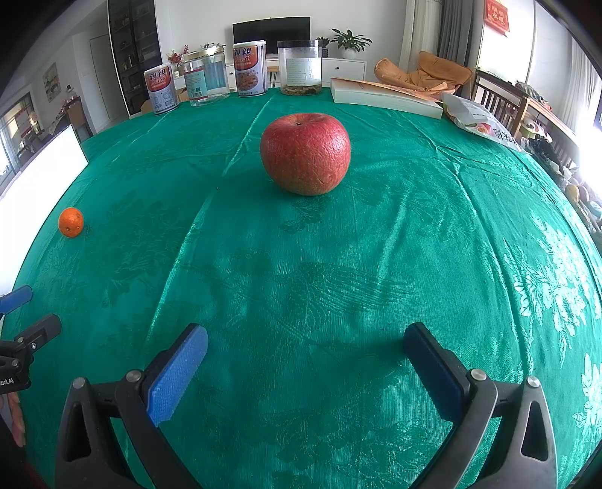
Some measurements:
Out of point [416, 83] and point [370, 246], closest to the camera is point [370, 246].
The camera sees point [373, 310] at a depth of 119 mm.
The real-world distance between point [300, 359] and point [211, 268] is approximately 76 mm.
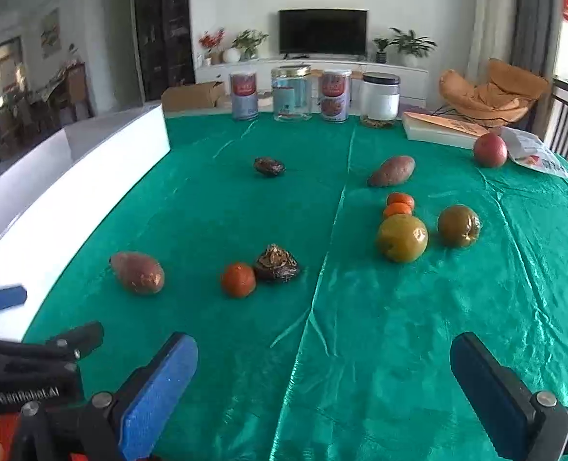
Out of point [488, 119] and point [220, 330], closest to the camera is point [220, 330].
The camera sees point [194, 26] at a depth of 2527 mm.
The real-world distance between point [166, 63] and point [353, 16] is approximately 2074 mm.
